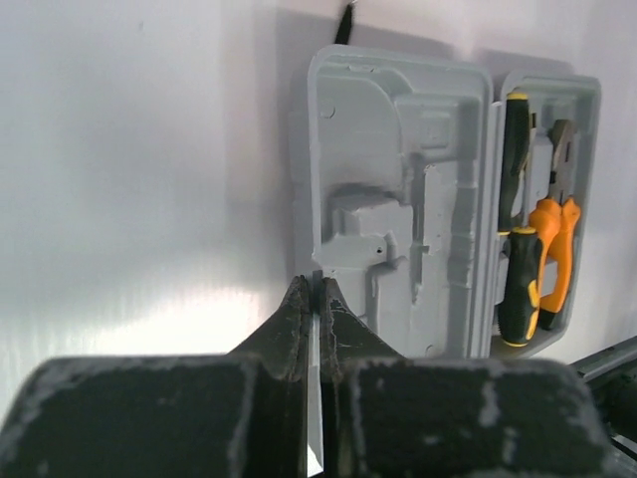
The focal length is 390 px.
I need the actual distance from the spot at pixel <289, 73> to the spot at pixel <103, 404>, not the on-screen one. (in millimeters)
161 mm
Tell me the distance between the spot at pixel <371, 317> and the spot at pixel <57, 133>. (in millimeters)
153 mm
Kindly provide the distance between the spot at pixel <326, 342> and the spot at pixel <537, 21>. (in millimeters)
276 mm
Is the spot at pixel <103, 404> in front of the spot at pixel <326, 342>, as seen from the camera? Reply YES or NO.
YES
From the camera, how far is the spot at pixel <57, 133> in millimeters?
128 mm
From the camera's point of view, which is nearer: the spot at pixel <289, 73> or the spot at pixel <544, 97>?
the spot at pixel <289, 73>
Which one is deeper in the image, the spot at pixel <537, 21> or the spot at pixel <371, 317>?
the spot at pixel <537, 21>
